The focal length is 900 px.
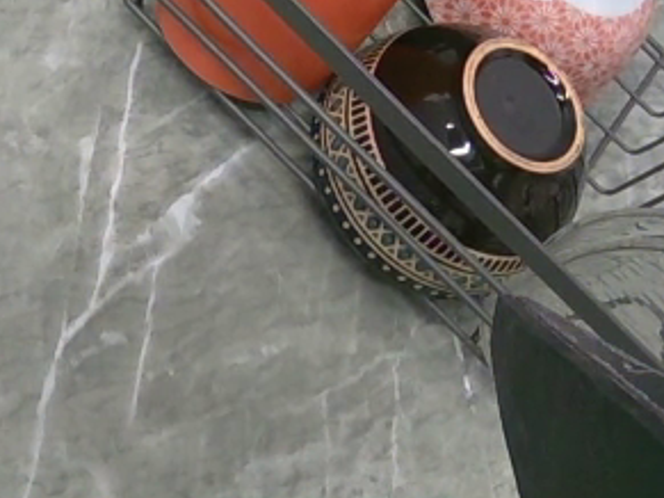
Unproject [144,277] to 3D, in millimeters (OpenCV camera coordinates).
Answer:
(-69, 10, 327)

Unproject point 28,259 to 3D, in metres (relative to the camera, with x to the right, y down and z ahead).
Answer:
(-0.107, 0.004, 0.310)

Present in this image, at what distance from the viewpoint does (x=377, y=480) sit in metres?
0.344

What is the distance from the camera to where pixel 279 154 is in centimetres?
36.5

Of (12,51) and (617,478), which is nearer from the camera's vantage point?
(617,478)

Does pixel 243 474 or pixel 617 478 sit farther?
pixel 243 474

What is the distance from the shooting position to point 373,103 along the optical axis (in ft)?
0.848

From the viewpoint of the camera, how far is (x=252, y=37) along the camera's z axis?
30.7 centimetres

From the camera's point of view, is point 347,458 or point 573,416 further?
point 347,458

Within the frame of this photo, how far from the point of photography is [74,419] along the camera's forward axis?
0.987 feet

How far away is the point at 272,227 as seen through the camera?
35.7 cm

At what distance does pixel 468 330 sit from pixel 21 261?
18.5cm

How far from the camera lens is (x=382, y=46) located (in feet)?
1.104

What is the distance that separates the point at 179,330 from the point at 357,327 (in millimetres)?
74

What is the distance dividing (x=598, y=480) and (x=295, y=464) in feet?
0.774

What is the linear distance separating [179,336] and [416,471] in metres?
0.107

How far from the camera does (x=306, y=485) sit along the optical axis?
331 millimetres

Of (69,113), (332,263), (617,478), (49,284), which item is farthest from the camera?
(332,263)

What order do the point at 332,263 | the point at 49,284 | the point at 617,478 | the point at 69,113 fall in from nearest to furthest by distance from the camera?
the point at 617,478
the point at 49,284
the point at 69,113
the point at 332,263

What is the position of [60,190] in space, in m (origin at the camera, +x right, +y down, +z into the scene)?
(-0.100, -0.021, 0.322)

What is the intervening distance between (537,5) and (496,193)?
107mm

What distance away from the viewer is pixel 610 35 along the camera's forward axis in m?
0.385

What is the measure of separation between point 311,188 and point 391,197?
0.056 m
